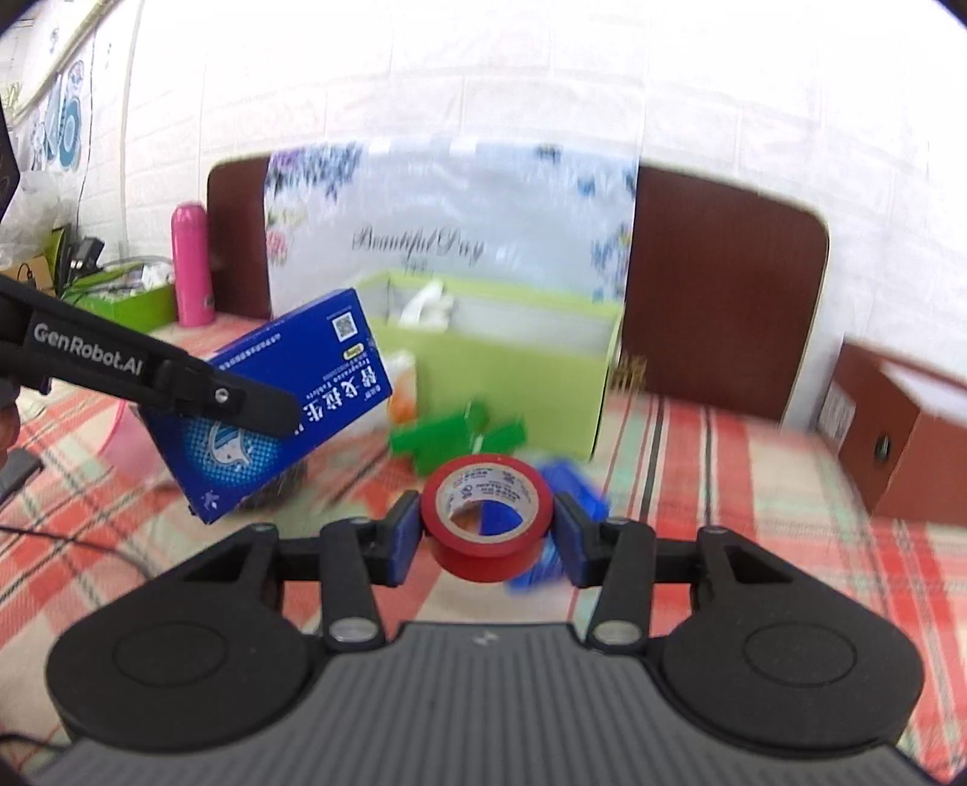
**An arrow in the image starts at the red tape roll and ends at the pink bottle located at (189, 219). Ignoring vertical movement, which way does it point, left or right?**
left

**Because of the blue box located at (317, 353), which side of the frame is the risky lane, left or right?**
left

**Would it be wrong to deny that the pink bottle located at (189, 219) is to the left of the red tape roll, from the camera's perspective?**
yes

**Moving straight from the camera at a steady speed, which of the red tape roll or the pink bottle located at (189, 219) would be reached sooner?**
the red tape roll

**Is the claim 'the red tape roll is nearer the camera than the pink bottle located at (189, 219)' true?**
yes

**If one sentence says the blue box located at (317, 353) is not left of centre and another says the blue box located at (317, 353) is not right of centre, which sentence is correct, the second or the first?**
the second

